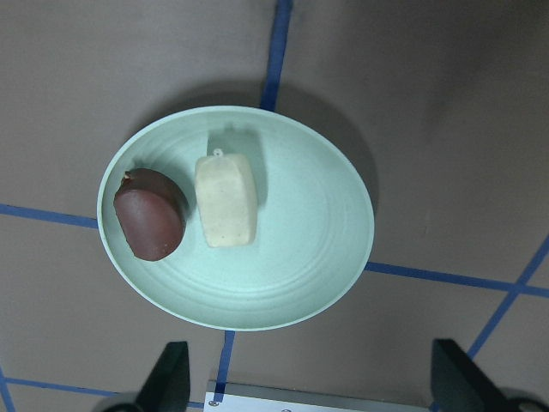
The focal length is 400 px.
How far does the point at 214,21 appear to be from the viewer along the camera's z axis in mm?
237

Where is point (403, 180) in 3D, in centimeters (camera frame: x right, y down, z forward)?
(9.2, -1.8, 29.2)

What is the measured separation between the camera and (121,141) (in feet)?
0.918

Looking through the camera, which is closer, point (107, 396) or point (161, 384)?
point (161, 384)

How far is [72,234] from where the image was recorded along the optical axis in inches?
12.80

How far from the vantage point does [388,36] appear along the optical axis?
23.9 cm

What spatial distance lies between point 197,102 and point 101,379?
0.336m

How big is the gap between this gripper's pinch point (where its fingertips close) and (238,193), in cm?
11.9

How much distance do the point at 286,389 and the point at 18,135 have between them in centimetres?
35.2

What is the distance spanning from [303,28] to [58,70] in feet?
0.519

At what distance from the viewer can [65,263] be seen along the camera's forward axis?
34.2 centimetres

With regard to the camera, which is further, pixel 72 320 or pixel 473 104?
pixel 72 320

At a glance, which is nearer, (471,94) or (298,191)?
(471,94)

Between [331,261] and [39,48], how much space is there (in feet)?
0.822

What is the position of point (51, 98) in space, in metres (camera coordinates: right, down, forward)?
(-0.152, -0.071, 0.264)

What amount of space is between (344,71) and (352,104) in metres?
0.022

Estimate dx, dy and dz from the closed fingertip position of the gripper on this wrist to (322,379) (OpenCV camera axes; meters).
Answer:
(0.036, 0.128, 0.263)

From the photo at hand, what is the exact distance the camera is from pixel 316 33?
239 mm

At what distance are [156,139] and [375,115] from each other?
0.145 meters

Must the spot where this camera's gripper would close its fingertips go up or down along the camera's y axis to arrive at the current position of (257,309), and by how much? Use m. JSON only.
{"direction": "down", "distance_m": 0.032}

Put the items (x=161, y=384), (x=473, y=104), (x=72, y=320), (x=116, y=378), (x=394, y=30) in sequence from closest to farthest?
1. (x=161, y=384)
2. (x=394, y=30)
3. (x=473, y=104)
4. (x=72, y=320)
5. (x=116, y=378)

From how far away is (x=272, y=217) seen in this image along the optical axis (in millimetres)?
307

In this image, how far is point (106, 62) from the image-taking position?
251 millimetres

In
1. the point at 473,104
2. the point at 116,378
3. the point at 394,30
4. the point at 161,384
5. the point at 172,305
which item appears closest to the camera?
the point at 161,384

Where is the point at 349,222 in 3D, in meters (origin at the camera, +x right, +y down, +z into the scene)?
(0.053, 0.013, 0.298)

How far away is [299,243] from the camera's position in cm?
31.9

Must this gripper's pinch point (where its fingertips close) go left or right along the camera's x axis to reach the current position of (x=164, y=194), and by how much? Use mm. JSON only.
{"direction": "left", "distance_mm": 88}
